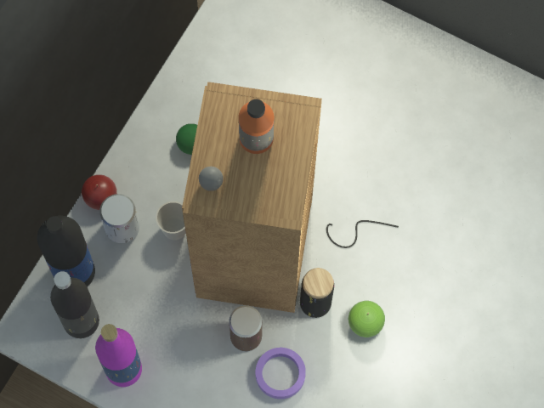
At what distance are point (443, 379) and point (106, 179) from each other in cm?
81.6

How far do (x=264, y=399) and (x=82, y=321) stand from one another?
0.406 m

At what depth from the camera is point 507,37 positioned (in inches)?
121.86

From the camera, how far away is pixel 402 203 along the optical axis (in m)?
3.075

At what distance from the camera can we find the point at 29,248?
3.503 metres

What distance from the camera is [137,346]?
2.965 m

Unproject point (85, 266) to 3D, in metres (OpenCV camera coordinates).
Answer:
(-0.378, 0.127, 2.905)

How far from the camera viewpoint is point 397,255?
9.959 ft

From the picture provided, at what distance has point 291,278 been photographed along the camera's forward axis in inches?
108.81

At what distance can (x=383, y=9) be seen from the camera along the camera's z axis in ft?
10.602

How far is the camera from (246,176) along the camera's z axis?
8.270ft

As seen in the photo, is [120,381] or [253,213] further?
[120,381]

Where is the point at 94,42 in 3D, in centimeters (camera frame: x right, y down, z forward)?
(-39.8, -36.2, 322.0)

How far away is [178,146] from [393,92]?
0.492 meters

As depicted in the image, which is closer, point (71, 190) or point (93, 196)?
point (93, 196)

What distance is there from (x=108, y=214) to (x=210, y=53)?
47.6 centimetres

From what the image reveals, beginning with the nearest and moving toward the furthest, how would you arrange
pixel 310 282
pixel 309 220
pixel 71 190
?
pixel 310 282 < pixel 309 220 < pixel 71 190
